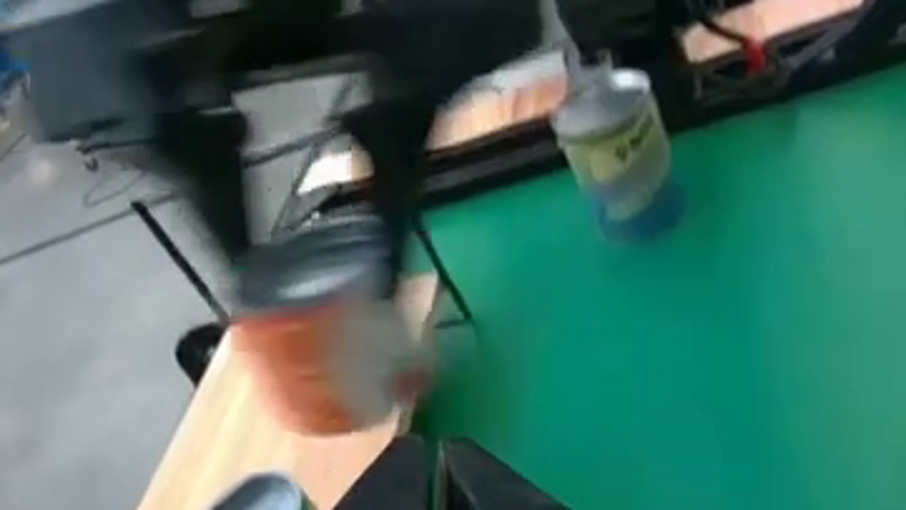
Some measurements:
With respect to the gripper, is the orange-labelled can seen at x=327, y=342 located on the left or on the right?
left
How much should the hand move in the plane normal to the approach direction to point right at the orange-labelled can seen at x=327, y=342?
left by 0.021 m / down by 0.045 m
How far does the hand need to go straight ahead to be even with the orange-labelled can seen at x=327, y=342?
0.165 m
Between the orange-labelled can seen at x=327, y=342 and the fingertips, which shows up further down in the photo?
the fingertips
